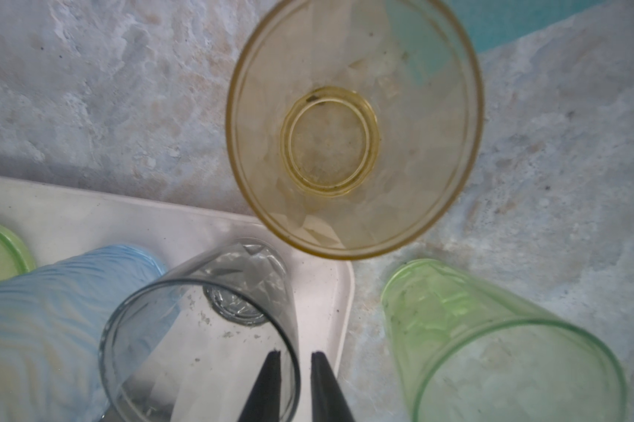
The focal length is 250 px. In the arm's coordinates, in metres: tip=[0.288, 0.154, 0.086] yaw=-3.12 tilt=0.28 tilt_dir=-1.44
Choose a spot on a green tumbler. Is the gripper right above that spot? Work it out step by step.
Green tumbler: pixel (5, 261)
Spot straight below the gripper: (301, 366)
Error right in the image ≈ -0.191 m
Error up in the image ≈ 0.015 m
Image right, in the arm's axes = (cos(yaw), sin(yaw)) = (cos(-3.12), sin(-3.12)) = (-1.000, -0.022)
Image up, in the arm's axes = (-sin(yaw), cos(yaw)) = (0.022, -1.000)
Move = error right × image right + error up × image up = -0.191 × (-1.000, -0.022) + 0.015 × (0.022, -1.000) = (0.191, -0.011) m
Target = tip + move = (0.288, 0.154) + (0.191, -0.011) = (0.479, 0.143) m
Distance to move = √(0.191² + (-0.011)²) = 0.191 m
Lined up (within 0.02 m)? 0.191 ≥ 0.02, so no
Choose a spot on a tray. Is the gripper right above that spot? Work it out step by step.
Tray: pixel (65, 222)
Spot straight below the gripper: (301, 366)
Error right in the image ≈ -0.157 m
Error up in the image ≈ 0.037 m
Image right, in the arm's axes = (cos(yaw), sin(yaw)) = (cos(-3.12), sin(-3.12)) = (-1.000, -0.022)
Image up, in the arm's axes = (-sin(yaw), cos(yaw)) = (0.022, -1.000)
Move = error right × image right + error up × image up = -0.157 × (-1.000, -0.022) + 0.037 × (0.022, -1.000) = (0.158, -0.034) m
Target = tip + move = (0.288, 0.154) + (0.158, -0.034) = (0.446, 0.120) m
Distance to move = √(0.158² + (-0.034)²) = 0.162 m
Lined up (within 0.02 m)? 0.162 ≥ 0.02, so no
